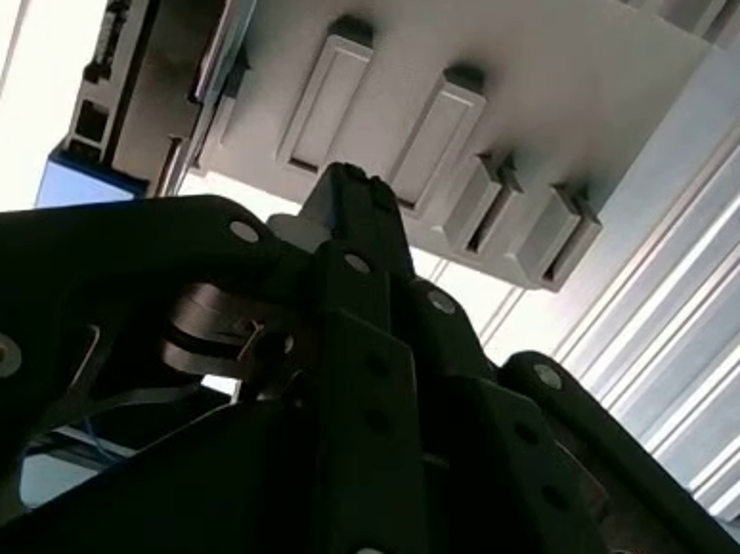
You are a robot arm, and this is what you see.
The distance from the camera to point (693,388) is 39.4 cm.
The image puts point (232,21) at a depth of 14.6 cm.
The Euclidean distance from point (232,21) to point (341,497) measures 10.6 cm.
